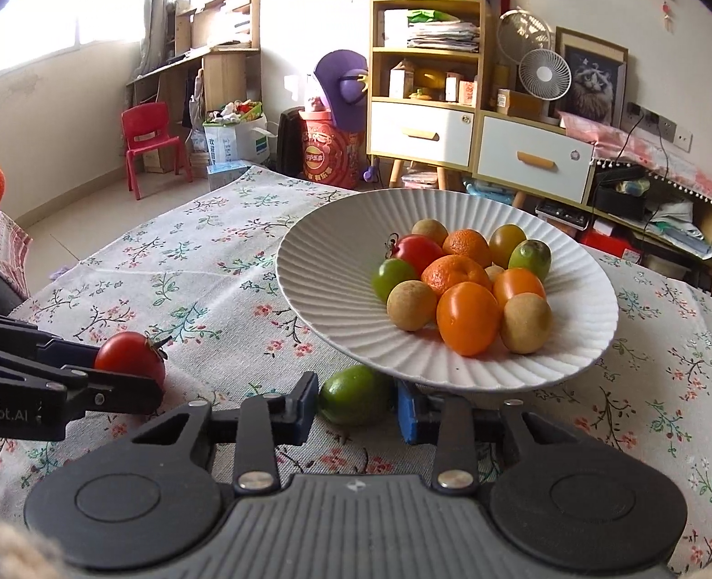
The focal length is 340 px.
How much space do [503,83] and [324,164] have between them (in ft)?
2.543

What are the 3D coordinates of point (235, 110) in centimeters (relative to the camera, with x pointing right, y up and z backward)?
(-56.5, 84.9, -136.9)

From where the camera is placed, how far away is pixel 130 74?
5.290 feet

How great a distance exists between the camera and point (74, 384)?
0.096m

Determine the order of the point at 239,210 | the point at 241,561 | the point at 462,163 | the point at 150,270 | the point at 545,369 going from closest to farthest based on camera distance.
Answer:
the point at 241,561 < the point at 545,369 < the point at 150,270 < the point at 239,210 < the point at 462,163

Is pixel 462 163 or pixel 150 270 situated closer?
pixel 150 270

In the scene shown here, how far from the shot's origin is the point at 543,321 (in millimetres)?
135

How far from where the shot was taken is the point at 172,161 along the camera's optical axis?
1.843 m

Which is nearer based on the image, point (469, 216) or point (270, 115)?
point (469, 216)

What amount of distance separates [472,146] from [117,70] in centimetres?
232.8

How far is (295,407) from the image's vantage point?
99 mm

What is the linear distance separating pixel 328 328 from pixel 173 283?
16.4cm

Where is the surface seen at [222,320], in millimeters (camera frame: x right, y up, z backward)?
(-85, -19, -203)

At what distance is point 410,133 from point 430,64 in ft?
1.014

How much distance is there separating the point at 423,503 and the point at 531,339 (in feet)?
0.364

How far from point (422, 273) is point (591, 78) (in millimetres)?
1261

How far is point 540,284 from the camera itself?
6.51 inches

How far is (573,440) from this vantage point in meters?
0.063

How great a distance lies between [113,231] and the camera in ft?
3.790

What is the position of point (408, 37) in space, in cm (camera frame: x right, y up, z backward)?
(17.2, 83.5, -88.2)

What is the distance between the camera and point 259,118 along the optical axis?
57.74 inches

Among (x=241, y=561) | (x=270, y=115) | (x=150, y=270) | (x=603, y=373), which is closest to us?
(x=241, y=561)
